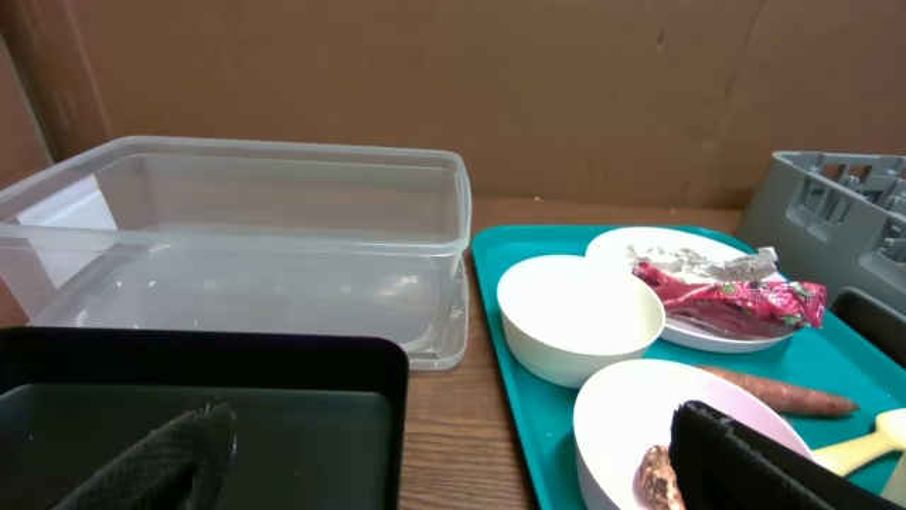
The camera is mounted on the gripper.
(1) how far do the fingers have to go forward to get to the red snack wrapper
Solution: ~0.215 meters
(2) What left-right shift would put the TCP in line with the red snack wrapper?
Solution: 0.215 meters to the right
